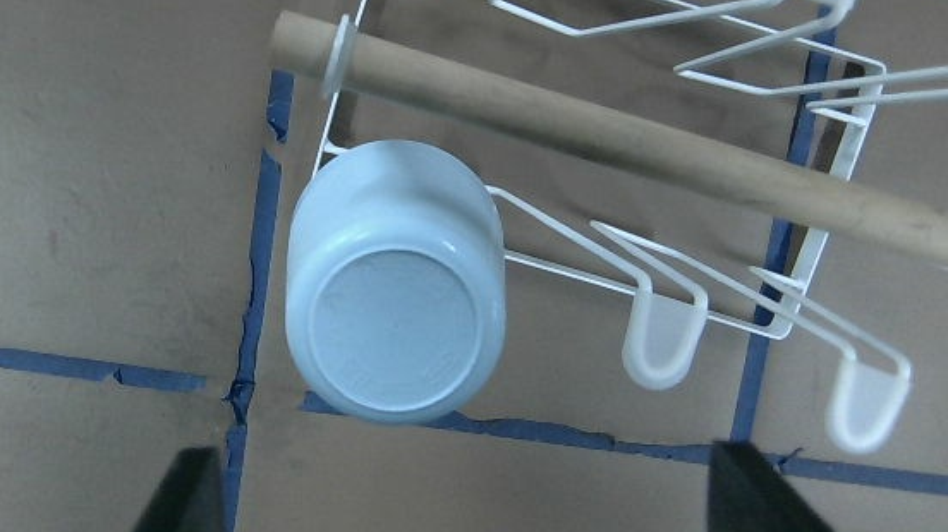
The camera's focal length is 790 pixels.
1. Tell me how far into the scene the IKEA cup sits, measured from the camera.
20.1 cm.
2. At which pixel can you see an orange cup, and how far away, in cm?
No orange cup in view, so I can't say.
